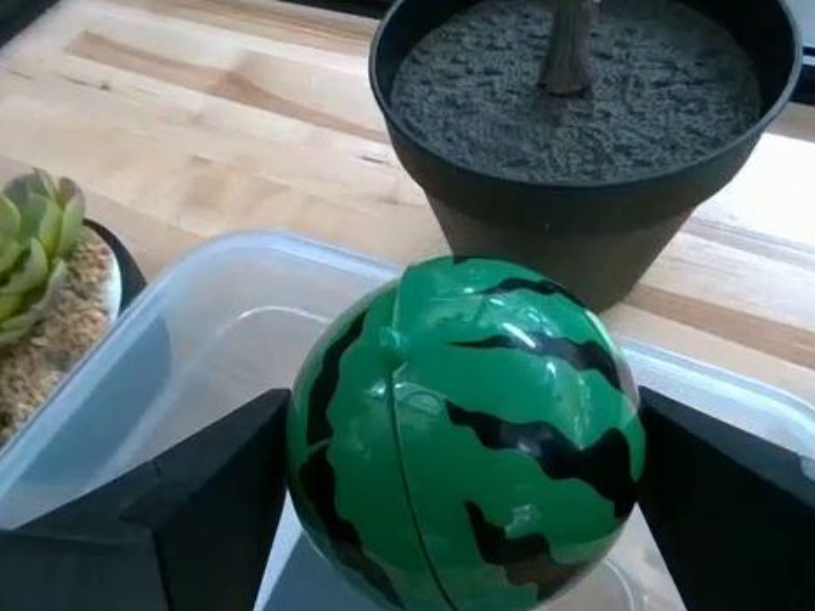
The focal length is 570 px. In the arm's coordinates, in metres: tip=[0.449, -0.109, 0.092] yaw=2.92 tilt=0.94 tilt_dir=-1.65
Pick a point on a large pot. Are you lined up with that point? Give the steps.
Large pot: at (585, 233)
Spot straight below the gripper: (464, 411)
Gap right in the image ≈ 0.034 m
Gap up in the image ≈ 0.059 m
Image right, in the arm's axes = (cos(yaw), sin(yaw)) = (cos(2.92), sin(2.92)) = (-0.976, 0.220)
Image up, in the arm's axes = (-sin(yaw), cos(yaw)) = (-0.220, -0.976)
Move = gap right × image right + gap up × image up = 0.034 × (-0.976, 0.220) + 0.059 × (-0.220, -0.976) = (-0.046, -0.050) m
Target = tip + move = (0.449, -0.109) + (-0.046, -0.050) = (0.403, -0.159) m
Distance to move = √((-0.046)² + (-0.050)²) = 0.068 m
Lined up (within 0.02 m)? 0.068 ≥ 0.02, so no
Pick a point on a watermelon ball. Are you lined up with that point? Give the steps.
Watermelon ball: at (465, 439)
Spot straight below the gripper: (464, 411)
Gap right in the image ≈ 0.003 m
Gap up in the image ≈ -0.017 m
Image right, in the arm's axes = (cos(yaw), sin(yaw)) = (cos(2.92), sin(2.92)) = (-0.976, 0.220)
Image up, in the arm's axes = (-sin(yaw), cos(yaw)) = (-0.220, -0.976)
Move = gap right × image right + gap up × image up = 0.003 × (-0.976, 0.220) + (-0.017) × (-0.220, -0.976) = (0.001, 0.017) m
Target = tip + move = (0.449, -0.109) + (0.001, 0.017) = (0.450, -0.092) m
Distance to move = √(0.001² + 0.017²) = 0.017 m
Lined up (within 0.02 m)? 0.017 < 0.02, so yes
